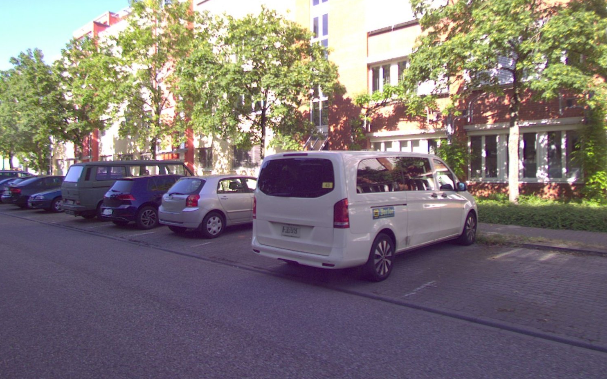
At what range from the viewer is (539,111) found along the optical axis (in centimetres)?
1495

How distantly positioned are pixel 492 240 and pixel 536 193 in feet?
27.0

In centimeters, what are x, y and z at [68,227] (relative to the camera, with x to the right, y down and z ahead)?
(-720, 111, 1246)

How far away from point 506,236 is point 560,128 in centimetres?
821

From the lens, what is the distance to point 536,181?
15324 millimetres

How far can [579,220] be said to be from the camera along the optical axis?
9901 mm

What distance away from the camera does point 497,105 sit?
15.9m

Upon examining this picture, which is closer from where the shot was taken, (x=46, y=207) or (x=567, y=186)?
(x=567, y=186)

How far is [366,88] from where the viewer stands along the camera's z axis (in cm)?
1959

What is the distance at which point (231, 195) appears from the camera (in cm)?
994

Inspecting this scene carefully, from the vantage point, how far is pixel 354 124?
61.5 ft

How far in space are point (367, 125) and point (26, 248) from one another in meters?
14.0

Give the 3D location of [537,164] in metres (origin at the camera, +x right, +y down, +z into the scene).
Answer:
(8.77, -0.90, 15.41)

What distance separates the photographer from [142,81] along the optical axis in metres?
21.3

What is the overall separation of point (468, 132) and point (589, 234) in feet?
27.5

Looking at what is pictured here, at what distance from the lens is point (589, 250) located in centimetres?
753

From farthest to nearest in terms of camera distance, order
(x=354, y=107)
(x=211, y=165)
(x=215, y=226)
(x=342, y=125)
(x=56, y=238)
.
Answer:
(x=211, y=165) → (x=342, y=125) → (x=354, y=107) → (x=56, y=238) → (x=215, y=226)

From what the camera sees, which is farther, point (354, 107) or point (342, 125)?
point (342, 125)

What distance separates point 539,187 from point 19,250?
15987 mm

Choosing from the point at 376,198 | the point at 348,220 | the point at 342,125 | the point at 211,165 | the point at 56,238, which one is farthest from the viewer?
the point at 211,165

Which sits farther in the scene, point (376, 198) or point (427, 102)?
point (427, 102)

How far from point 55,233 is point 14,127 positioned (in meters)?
31.0

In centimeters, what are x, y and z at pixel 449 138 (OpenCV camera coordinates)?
(577, -198, 1614)
